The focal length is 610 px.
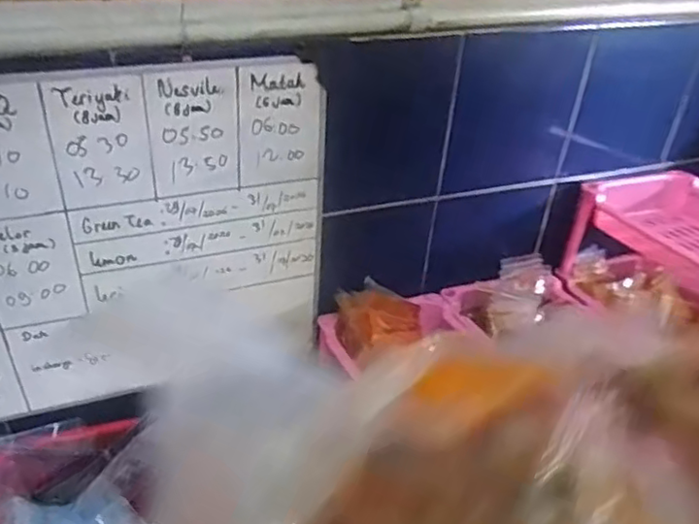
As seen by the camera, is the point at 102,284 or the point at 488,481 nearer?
the point at 488,481

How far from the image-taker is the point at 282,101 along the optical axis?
70.5 centimetres

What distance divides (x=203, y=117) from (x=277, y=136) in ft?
0.284

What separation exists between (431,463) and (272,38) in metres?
0.535

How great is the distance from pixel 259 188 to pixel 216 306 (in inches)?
6.26

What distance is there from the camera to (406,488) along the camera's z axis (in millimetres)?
261

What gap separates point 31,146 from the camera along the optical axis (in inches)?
23.60

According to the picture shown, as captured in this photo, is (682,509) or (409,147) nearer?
(682,509)

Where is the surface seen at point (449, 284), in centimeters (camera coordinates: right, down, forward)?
(15.0, 4.2, 96.3)

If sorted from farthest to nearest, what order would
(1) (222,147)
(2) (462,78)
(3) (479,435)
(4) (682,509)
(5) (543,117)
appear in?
(5) (543,117), (2) (462,78), (1) (222,147), (3) (479,435), (4) (682,509)

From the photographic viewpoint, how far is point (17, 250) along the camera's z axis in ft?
2.091

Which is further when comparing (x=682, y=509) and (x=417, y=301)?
(x=417, y=301)

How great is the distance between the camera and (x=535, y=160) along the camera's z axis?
3.085 feet

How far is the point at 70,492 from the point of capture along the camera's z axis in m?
0.748

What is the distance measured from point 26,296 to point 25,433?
0.622 ft

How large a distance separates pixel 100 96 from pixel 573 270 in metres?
0.747

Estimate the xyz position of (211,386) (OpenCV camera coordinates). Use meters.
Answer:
(-0.192, 0.174, 0.815)

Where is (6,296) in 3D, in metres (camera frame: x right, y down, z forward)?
(-0.380, 0.039, 0.650)

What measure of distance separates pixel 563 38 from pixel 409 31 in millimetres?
246

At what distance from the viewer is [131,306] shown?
2.383ft

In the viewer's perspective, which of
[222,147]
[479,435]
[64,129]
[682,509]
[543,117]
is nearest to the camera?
[682,509]

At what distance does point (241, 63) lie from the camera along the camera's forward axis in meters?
0.672

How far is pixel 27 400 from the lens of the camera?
0.718 m
